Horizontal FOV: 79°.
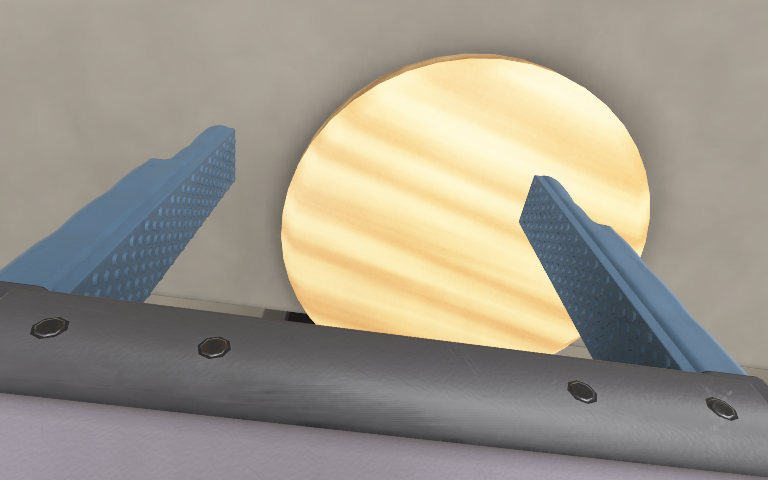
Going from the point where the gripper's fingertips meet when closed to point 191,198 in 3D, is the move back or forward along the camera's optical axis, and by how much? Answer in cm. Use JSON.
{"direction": "back", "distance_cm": 5.3}

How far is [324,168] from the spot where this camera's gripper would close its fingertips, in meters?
0.126

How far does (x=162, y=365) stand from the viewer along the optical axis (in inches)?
2.63

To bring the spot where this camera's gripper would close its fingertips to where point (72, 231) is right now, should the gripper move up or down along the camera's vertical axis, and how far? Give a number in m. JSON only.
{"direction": "down", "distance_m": 0.026}

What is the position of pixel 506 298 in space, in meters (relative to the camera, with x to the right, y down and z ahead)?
(0.099, 0.047, 0.378)

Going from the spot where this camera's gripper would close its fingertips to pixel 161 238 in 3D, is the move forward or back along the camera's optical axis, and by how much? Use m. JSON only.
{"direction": "back", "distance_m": 0.072}

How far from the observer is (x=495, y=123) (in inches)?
12.17

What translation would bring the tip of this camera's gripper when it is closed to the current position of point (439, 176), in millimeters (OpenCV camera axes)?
(39, -17, 121)

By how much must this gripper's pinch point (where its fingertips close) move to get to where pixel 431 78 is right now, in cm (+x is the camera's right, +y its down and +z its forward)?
(3.0, -7.5, 9.0)

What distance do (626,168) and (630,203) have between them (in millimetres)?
28

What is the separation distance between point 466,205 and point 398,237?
2.18 inches

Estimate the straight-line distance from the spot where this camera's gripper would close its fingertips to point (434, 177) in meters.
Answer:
0.127

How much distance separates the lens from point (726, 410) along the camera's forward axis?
0.252ft

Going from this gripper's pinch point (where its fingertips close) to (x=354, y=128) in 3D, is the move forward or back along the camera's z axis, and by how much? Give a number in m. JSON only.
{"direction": "forward", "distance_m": 0.104}

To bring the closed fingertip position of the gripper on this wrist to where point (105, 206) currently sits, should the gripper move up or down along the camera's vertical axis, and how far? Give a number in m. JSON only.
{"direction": "down", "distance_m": 0.019}

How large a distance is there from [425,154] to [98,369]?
0.900 feet

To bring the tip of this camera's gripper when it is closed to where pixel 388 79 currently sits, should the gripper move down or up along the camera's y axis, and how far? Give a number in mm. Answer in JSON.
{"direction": "up", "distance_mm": 76}

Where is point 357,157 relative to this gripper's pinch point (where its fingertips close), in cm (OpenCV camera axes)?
(-1.8, -2.9, 11.4)

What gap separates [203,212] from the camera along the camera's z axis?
0.168 meters

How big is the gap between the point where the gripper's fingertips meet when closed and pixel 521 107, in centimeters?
14.4
